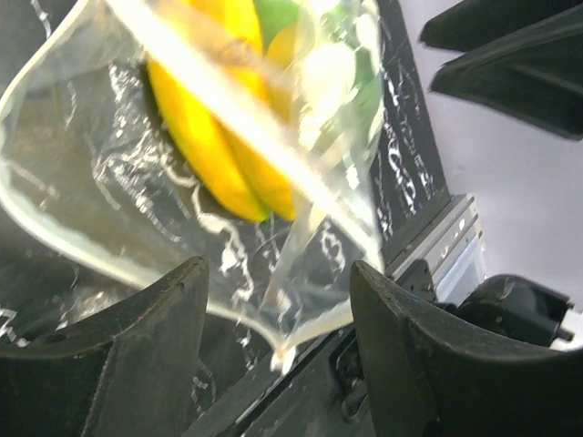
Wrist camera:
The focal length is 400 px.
If the camera swivels sideways, in which direction, left or right, is the yellow banana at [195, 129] lost before it is ever centred?
Answer:
right
Cropping away the half of the image without the yellow banana, which half would be kept, left or right?
Answer:
left
